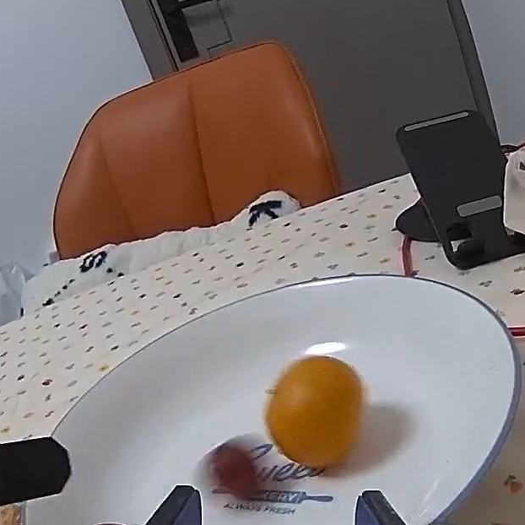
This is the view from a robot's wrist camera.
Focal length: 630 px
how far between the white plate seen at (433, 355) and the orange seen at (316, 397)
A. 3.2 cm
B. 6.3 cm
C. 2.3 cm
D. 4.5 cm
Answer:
B
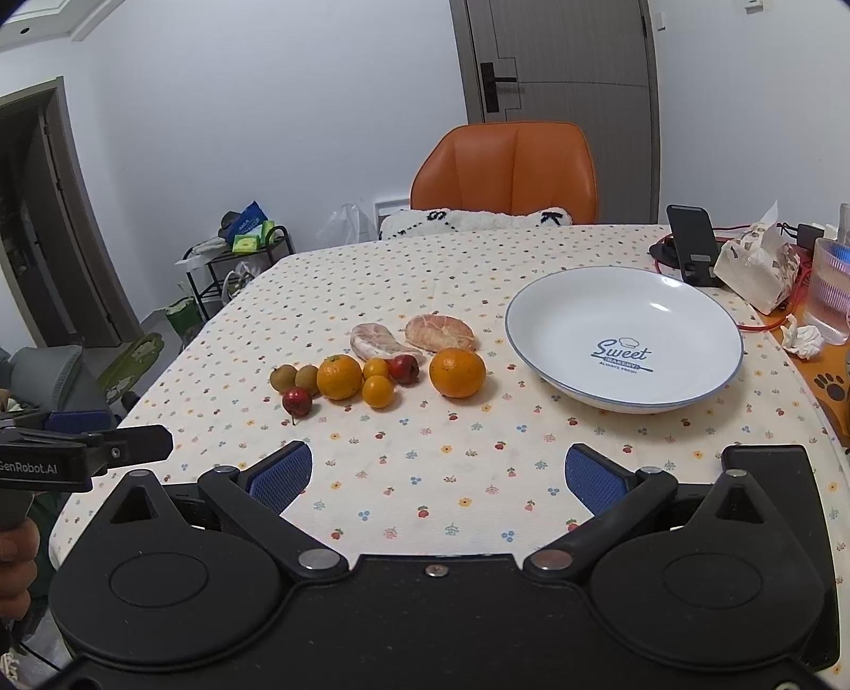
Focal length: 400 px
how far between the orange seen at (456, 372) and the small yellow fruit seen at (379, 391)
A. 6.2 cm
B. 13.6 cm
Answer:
A
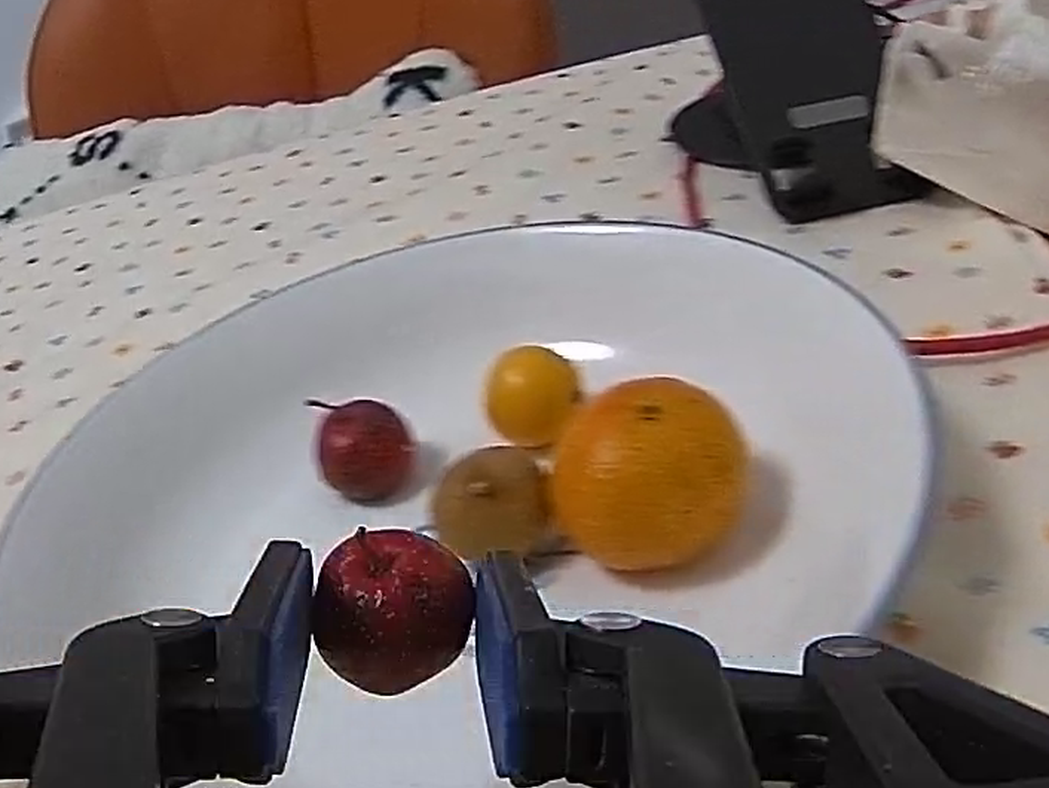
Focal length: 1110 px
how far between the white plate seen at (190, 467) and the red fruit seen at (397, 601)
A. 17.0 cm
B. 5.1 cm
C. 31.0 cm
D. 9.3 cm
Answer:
A
